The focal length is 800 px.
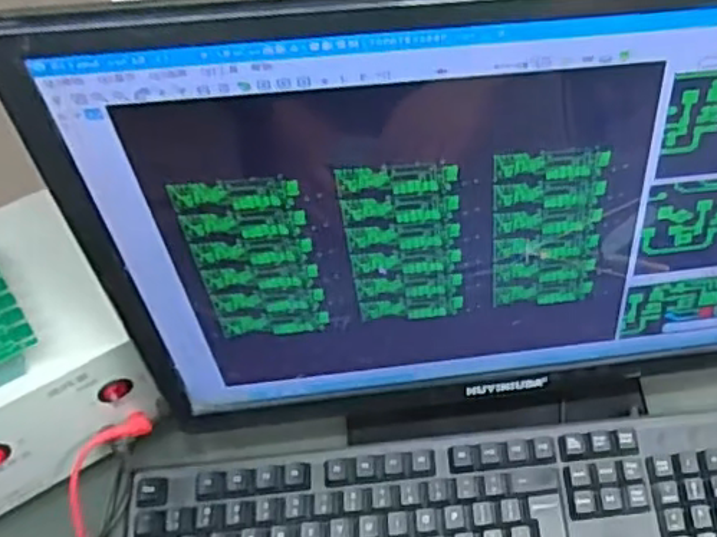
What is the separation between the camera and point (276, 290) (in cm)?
47.4

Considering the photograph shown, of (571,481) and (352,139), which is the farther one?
(352,139)

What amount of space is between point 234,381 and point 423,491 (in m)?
0.146

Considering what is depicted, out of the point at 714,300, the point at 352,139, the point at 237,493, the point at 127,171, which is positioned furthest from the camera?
the point at 352,139

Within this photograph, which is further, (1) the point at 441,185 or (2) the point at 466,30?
(1) the point at 441,185

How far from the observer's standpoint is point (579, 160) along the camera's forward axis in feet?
1.344

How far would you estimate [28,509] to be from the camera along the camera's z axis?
26.11 inches

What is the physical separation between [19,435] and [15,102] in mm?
264

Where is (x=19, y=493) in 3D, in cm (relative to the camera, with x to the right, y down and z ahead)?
(-22.7, 15.7, 59.7)

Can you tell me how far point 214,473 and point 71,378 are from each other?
0.362ft

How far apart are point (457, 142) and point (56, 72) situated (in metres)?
0.429

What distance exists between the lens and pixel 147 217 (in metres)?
0.432

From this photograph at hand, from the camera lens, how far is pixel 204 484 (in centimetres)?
57.0

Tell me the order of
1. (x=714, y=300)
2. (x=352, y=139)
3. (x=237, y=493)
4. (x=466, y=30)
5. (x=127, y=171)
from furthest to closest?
(x=352, y=139), (x=237, y=493), (x=714, y=300), (x=127, y=171), (x=466, y=30)

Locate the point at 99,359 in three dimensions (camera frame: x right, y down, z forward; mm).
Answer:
(-163, 61, 561)

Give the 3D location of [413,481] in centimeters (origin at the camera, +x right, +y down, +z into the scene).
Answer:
(4.0, 14.7, 54.5)

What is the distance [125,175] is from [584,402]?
37.3cm

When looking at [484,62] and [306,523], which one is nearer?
[484,62]

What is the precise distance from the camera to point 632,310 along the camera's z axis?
0.496m

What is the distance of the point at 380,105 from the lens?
768 mm

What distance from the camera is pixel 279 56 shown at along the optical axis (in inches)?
14.43

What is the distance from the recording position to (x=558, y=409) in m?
0.592

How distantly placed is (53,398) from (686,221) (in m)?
0.410
